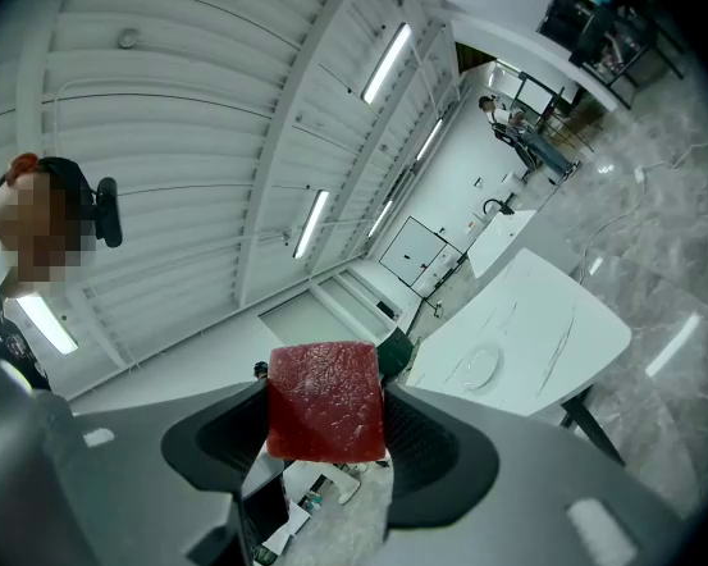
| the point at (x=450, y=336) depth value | 0.84 m |
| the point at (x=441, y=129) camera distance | 4.00 m |
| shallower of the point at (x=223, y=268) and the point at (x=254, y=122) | the point at (x=254, y=122) |
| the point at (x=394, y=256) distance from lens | 4.28 m |
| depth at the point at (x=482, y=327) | 0.65 m |
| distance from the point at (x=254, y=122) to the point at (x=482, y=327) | 2.32 m |
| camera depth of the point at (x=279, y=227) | 2.81 m |
